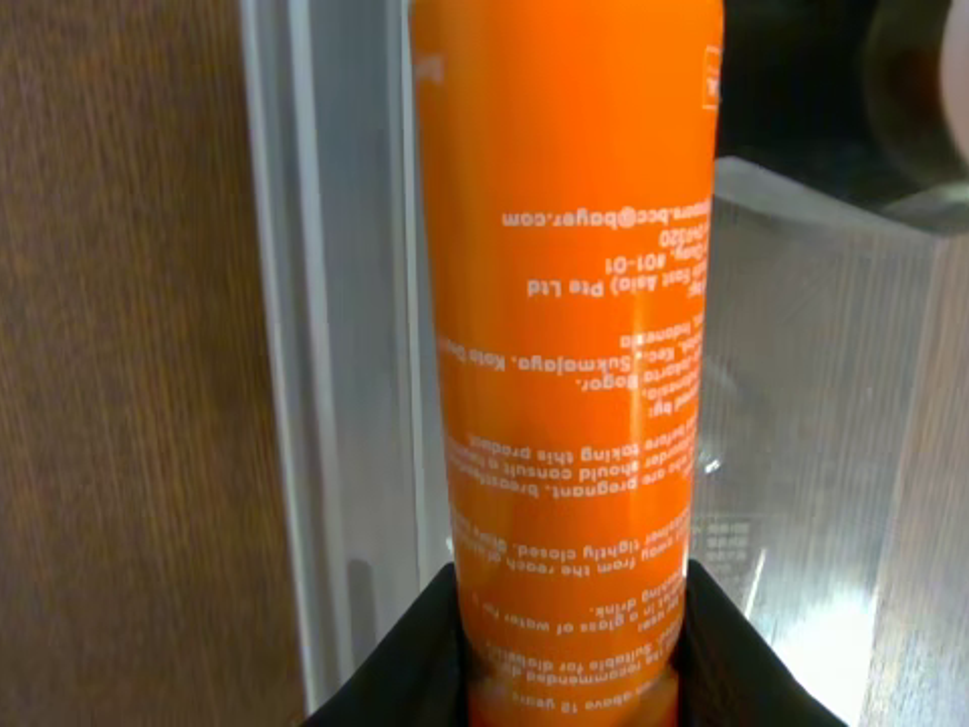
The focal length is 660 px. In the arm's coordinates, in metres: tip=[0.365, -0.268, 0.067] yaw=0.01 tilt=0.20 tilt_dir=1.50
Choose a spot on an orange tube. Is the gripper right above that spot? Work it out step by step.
Orange tube: pixel (566, 83)
Spot straight below the gripper: (572, 597)
Offset right in the image ~ -0.001 m
Offset up in the image ~ 0.065 m
Image right, in the arm's axes = (cos(yaw), sin(yaw)) = (cos(0.01), sin(0.01)) = (1.000, 0.010)
Image up, in the arm's axes = (-sin(yaw), cos(yaw)) = (-0.010, 1.000)
Move = offset right * image right + offset up * image up = -0.001 * (1.000, 0.010) + 0.065 * (-0.010, 1.000) = (-0.002, 0.065) m
Target = tip + move = (0.365, -0.268) + (-0.002, 0.065) = (0.363, -0.203) m
Distance to move = sqrt((-0.002)**2 + 0.065**2) = 0.065 m
Lined up (within 0.02 m)? 0.065 >= 0.02, so no
